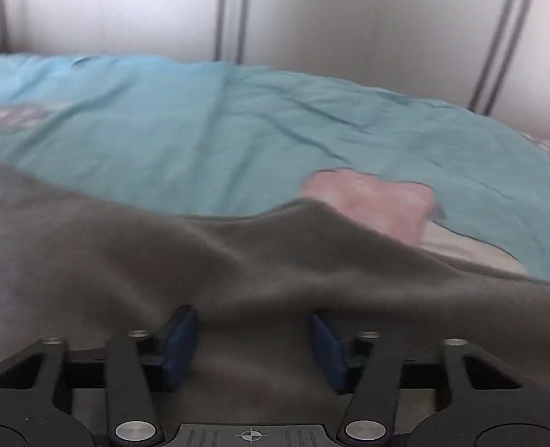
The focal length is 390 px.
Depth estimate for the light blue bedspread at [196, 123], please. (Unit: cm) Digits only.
27.7

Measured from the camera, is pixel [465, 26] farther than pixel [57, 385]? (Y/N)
Y

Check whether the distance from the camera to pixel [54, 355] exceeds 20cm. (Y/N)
N

